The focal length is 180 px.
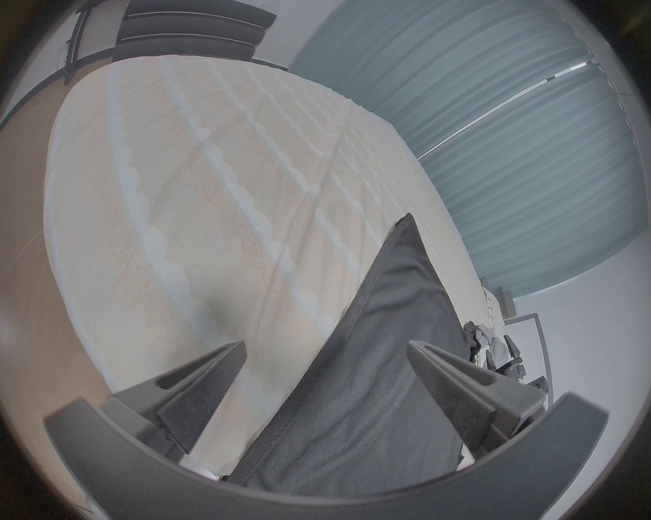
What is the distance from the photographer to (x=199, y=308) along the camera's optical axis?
92mm

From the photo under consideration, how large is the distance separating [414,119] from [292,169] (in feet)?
4.938

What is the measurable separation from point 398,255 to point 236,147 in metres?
0.255

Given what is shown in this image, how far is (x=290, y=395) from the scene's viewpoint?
0.105m

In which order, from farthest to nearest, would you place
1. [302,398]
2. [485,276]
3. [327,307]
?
1. [485,276]
2. [327,307]
3. [302,398]

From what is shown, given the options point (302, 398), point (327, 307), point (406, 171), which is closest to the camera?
point (302, 398)

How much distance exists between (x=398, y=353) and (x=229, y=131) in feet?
1.030

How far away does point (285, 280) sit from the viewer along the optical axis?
5.33 inches

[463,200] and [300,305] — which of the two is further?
[463,200]

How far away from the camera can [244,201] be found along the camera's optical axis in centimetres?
13.5

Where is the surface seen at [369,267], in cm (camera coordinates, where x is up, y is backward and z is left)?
(-1.0, -21.0, -5.5)

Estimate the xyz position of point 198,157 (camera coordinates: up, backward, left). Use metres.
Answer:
(0.088, -0.118, 0.108)

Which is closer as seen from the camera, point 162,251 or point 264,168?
point 162,251

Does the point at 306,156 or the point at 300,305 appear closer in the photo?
the point at 300,305

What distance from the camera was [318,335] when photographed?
0.139m

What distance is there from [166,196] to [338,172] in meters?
0.216

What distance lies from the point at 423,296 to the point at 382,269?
4.64 inches

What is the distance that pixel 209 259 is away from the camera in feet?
0.345

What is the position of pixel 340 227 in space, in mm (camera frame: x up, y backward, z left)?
(37, -202, -19)

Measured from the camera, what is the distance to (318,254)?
0.168 metres

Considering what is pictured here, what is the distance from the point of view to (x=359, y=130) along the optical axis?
411mm

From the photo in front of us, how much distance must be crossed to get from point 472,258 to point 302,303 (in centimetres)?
185.4

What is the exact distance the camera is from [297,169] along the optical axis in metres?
0.189
